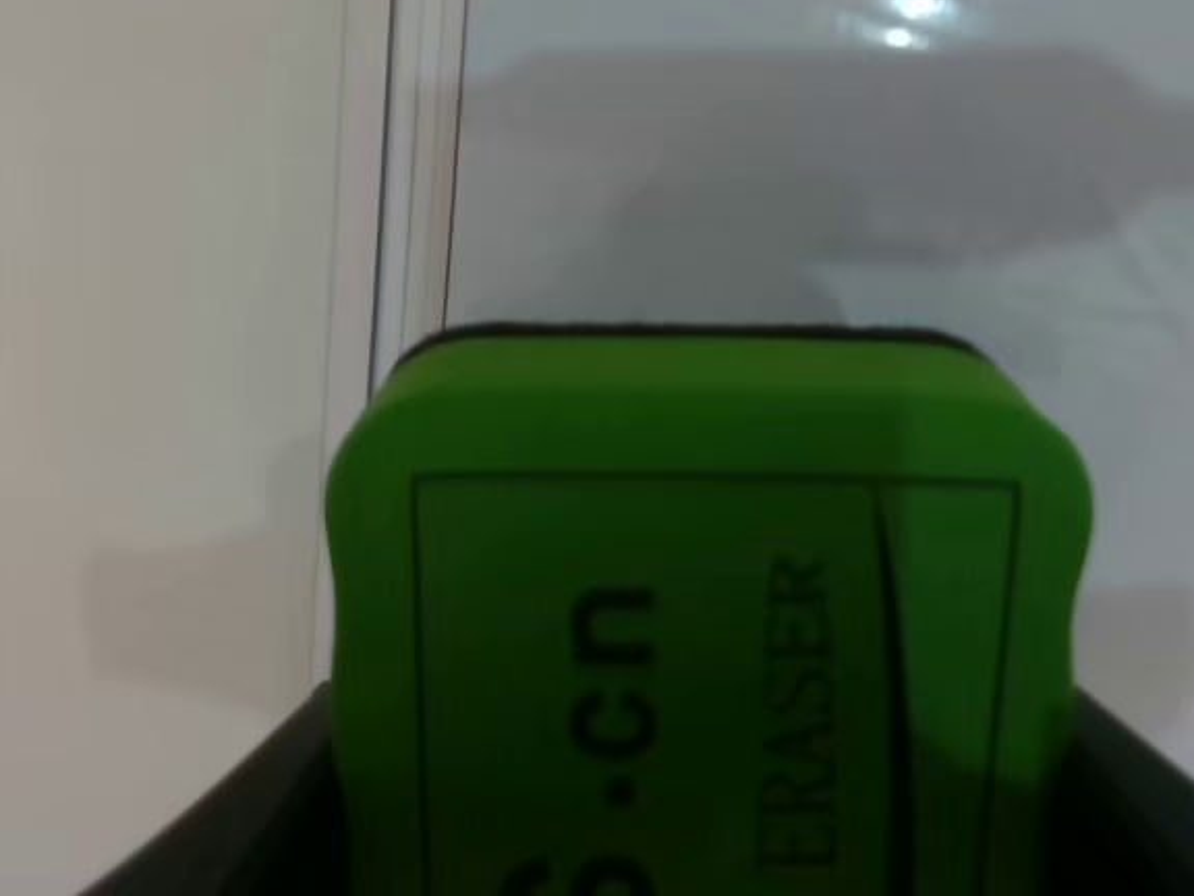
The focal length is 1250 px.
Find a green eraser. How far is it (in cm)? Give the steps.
Position in the image: (701, 610)
Endpoints: (336, 614), (1070, 614)
Apparent size = 1070 - 336 = 734 px
True size ~ 5.9 cm
Distance = focal length * true size / apparent size = 1250 * 5.9 / 734 = 10.0 cm
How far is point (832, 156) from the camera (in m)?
0.198
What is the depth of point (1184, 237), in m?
0.197
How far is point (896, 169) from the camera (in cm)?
19.8
